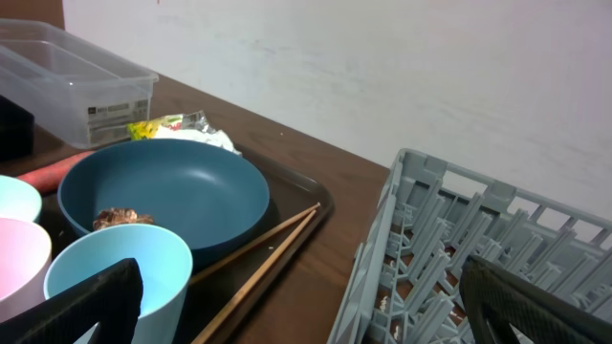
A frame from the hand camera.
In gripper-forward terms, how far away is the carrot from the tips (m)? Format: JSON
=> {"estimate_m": 0.219}
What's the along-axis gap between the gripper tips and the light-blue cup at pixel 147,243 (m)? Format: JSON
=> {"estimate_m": 0.104}
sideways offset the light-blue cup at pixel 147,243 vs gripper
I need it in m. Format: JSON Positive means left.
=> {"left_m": 0.110}
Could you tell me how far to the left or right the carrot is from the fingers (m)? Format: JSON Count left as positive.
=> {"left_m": 0.277}
